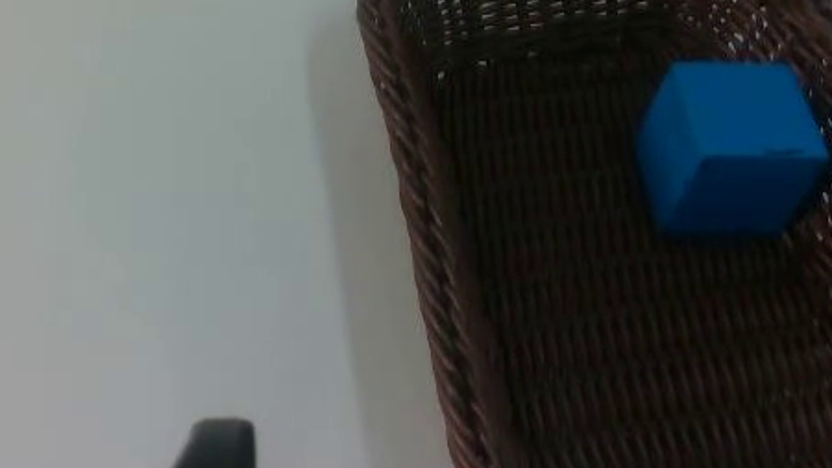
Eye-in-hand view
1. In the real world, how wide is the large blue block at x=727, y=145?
The estimated width of the large blue block at x=727, y=145 is 76mm.
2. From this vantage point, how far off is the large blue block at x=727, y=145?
The depth of the large blue block at x=727, y=145 is 428mm.
